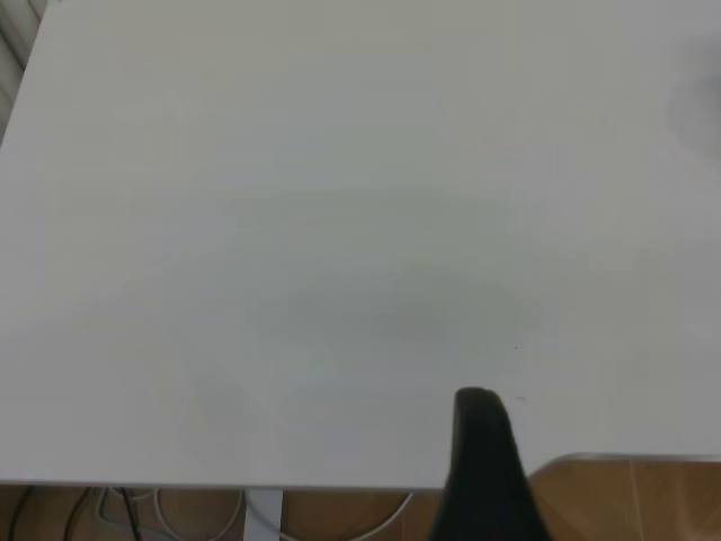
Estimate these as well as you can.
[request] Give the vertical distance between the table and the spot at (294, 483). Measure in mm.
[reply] 0 millimetres.
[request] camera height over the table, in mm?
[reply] 471 millimetres.
